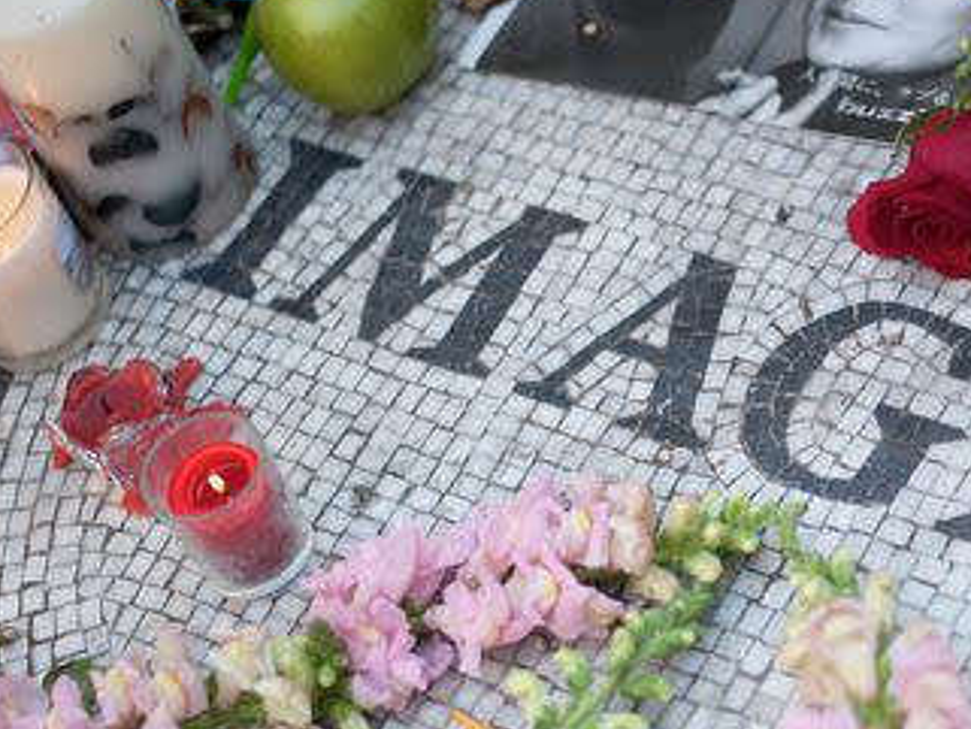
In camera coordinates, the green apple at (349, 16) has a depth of 104.1 cm.
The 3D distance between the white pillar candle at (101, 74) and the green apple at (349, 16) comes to 9.7 cm.
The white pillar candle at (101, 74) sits 99.6 cm from the camera.
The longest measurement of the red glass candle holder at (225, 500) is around 6.9 cm.
